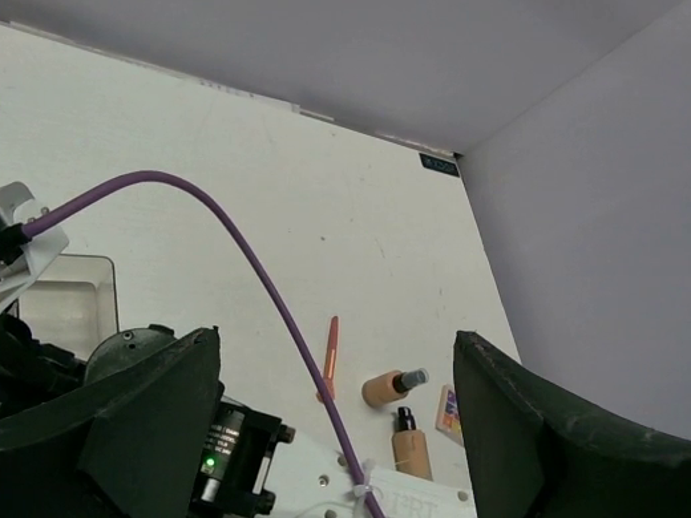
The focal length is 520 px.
Q1. Estimate how far from the lens the surface at 261,40 is. No need to be exact. Tell me briefly.
A1. Estimated at 714 mm.

Q2. So how far away from us is the surface at 540,76 in this picture? No need to be exact. Tell me briefly.
A2. Maybe 916 mm.

Q3. How far from the camera would you say the surface at 549,198 is? No need to be exact. Tell me briefly.
A3. Roughly 958 mm.

Q4. From the camera's point of view, is the surface at 249,433 or the surface at 368,229 farther away? Answer in a sentence.
A4. The surface at 368,229 is the more distant one.

Q5. What distance is there between the surface at 261,40 and the surface at 39,477? No need to be exact. Tell me briefly.
A5. ~727 mm

Q6. Which is nearer in depth, the surface at 294,156 or the surface at 39,477? Answer in a sentence.
A6. The surface at 39,477 is closer.

Q7. Measure the straight-line distance from the surface at 368,229 to the surface at 540,76. No need to be exact. Tell me briefly.
A7. ~421 mm

